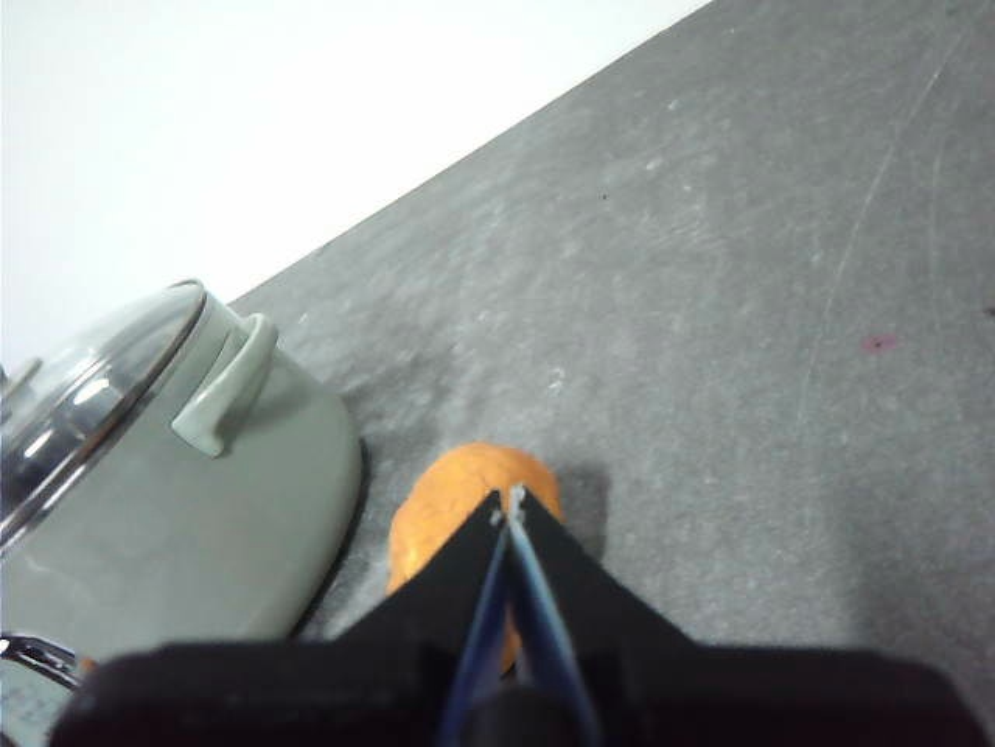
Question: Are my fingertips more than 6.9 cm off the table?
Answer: yes

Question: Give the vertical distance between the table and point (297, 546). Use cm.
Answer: 4.0 cm

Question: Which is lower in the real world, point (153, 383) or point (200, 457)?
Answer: point (200, 457)

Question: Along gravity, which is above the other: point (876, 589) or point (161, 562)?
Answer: point (161, 562)

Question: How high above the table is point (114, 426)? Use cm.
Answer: 13.8 cm

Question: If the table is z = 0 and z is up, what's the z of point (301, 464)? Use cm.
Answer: 6.0 cm

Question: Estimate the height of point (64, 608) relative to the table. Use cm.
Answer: 10.4 cm

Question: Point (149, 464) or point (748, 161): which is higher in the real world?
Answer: point (149, 464)

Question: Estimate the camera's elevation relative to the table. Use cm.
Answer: 20.3 cm

